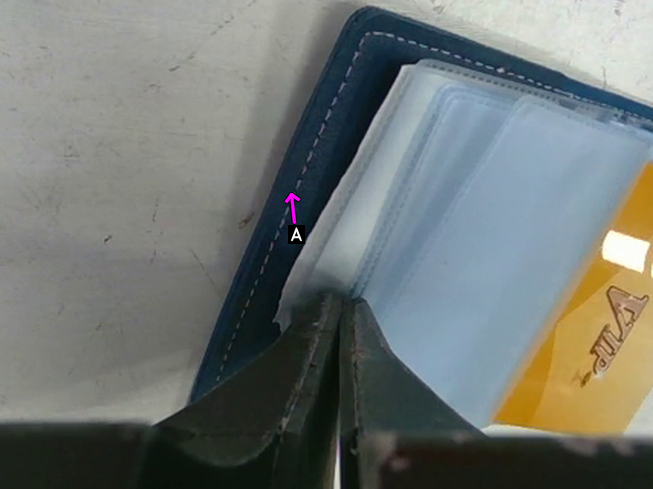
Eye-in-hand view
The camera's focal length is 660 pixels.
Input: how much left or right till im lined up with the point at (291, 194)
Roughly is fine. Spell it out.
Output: Nine millimetres to the left
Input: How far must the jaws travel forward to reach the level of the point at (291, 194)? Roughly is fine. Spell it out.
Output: Eight millimetres
